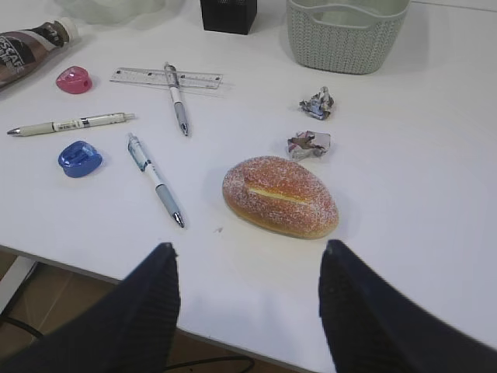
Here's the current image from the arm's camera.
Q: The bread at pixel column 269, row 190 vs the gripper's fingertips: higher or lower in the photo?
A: Higher.
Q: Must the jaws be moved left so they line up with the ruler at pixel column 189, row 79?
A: Yes.
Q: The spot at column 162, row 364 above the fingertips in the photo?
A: No.
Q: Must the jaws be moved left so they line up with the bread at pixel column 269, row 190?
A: No.
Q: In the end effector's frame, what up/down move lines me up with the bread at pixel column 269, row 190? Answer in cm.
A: Down by 8.2 cm.
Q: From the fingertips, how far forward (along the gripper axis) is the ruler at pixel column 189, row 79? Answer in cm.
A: 43.3 cm.
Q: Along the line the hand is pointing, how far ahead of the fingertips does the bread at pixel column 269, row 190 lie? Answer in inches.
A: 7.9 in.
